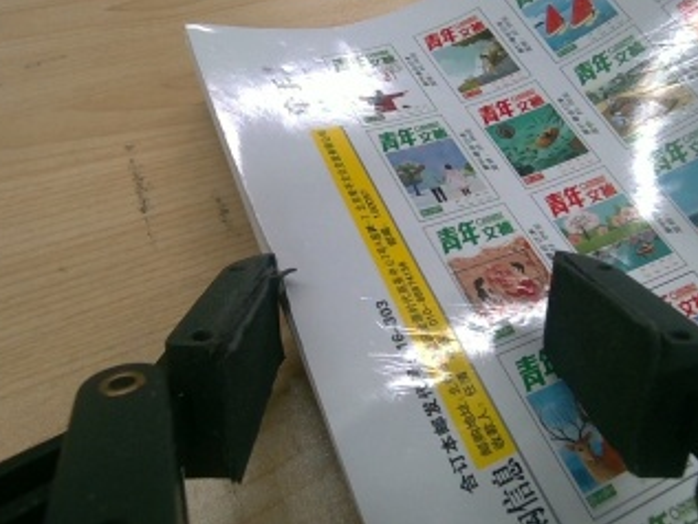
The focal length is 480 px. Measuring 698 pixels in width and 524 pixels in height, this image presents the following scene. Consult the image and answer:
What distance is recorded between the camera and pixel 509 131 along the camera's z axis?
5.61 inches

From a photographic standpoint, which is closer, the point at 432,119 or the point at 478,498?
the point at 478,498

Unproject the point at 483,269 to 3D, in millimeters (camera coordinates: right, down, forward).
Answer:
(34, 2, 118)

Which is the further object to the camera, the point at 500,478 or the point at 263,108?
the point at 263,108

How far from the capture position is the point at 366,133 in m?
0.140

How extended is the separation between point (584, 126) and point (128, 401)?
0.467 ft

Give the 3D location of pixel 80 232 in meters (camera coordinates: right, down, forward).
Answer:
(-0.076, -0.008, 0.138)

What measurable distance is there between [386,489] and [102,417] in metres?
0.058

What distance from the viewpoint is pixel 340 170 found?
0.433 feet

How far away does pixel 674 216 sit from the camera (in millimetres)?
127

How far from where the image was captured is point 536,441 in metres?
0.098

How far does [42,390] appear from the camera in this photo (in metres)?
0.114

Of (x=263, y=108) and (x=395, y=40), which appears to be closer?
(x=263, y=108)

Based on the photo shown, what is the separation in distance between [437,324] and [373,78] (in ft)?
0.274

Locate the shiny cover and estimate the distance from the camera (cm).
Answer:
(602, 164), 13.7 cm

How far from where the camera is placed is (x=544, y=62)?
0.155 metres

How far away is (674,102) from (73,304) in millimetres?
180

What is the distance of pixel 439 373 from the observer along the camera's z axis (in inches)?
4.20
